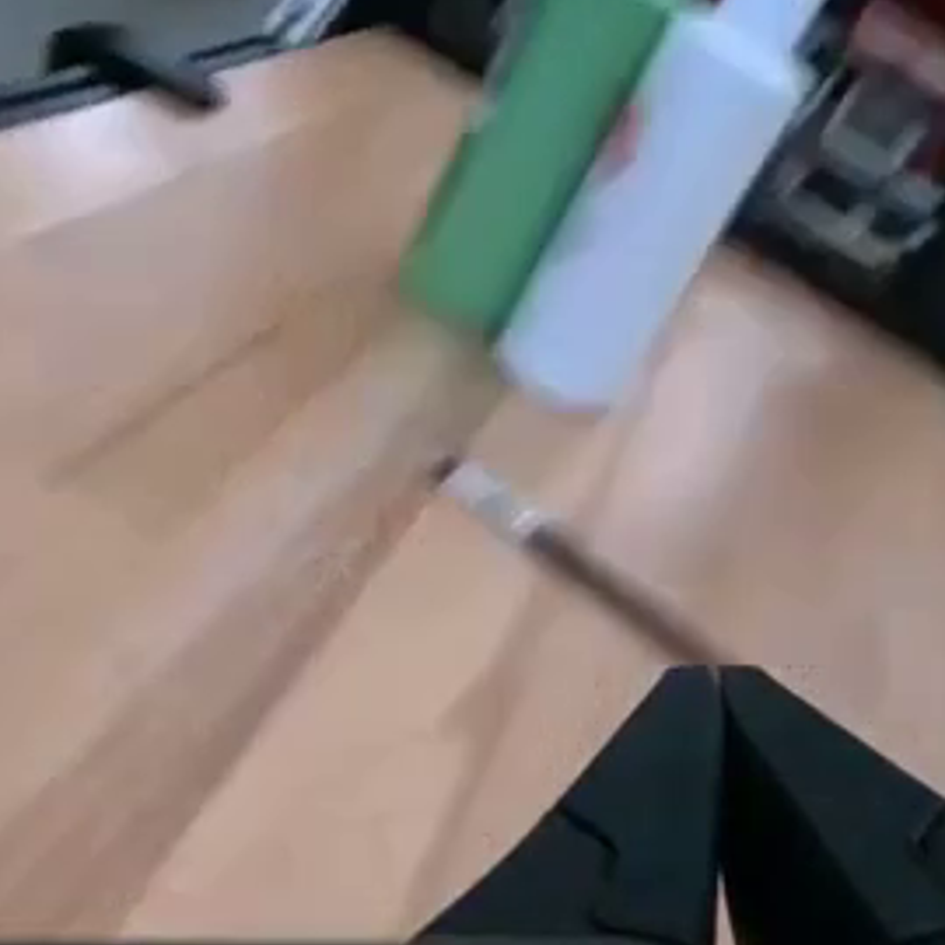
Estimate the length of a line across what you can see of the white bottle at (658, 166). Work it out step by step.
Real size ≈ 4.5 cm
Endpoints: (614, 139), (733, 212)
Size in the image = √((733 − 614)² + (212 − 139)²) = 140 px
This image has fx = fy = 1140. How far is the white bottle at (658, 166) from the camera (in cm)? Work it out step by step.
Depth = focal length × real size ÷ size in the image = 1140 × 4.5 ÷ 140 = 36.6 cm
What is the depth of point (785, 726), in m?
0.09
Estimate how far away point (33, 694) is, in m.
0.22
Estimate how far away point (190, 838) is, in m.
0.21
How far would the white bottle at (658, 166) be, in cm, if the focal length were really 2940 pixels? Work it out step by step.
Depth = focal length × real size ÷ size in the image = 2940 × 4.5 ÷ 140 = 94.5 cm
